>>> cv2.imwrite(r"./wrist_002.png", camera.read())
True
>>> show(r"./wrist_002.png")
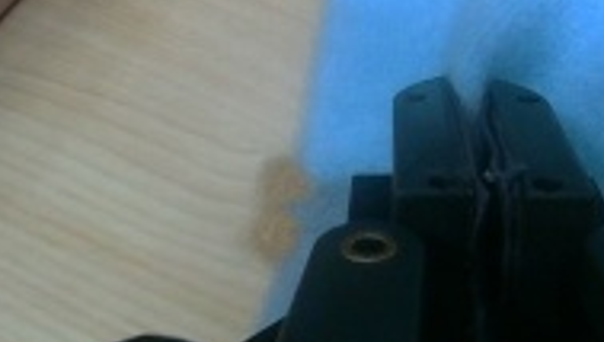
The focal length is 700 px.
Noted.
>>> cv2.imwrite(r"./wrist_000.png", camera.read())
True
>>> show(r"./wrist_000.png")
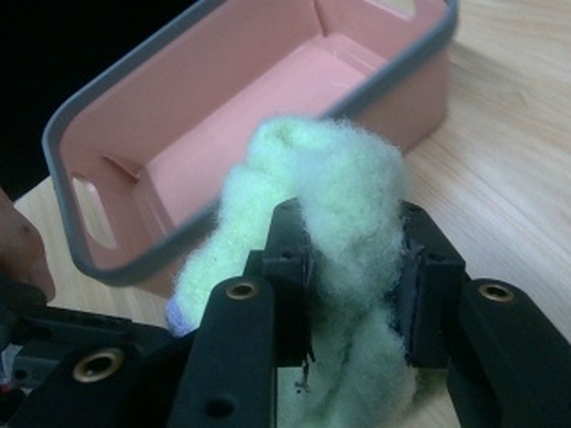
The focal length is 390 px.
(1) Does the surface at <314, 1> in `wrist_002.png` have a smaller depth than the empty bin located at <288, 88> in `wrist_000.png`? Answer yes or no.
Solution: yes
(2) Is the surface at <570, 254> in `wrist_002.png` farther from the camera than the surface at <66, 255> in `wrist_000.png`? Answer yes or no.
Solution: no
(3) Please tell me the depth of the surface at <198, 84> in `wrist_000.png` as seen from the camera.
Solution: approximately 35.2 cm
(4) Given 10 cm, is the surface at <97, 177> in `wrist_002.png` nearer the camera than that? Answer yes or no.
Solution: no
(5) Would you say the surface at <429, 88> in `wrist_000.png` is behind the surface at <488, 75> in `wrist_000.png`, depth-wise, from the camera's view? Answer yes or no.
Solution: no
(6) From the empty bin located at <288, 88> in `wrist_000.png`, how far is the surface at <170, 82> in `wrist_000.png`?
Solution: approximately 10.3 cm
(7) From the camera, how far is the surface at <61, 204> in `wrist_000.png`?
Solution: approximately 24.9 cm
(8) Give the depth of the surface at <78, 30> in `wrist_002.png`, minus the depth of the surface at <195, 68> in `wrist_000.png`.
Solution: -5.1 cm
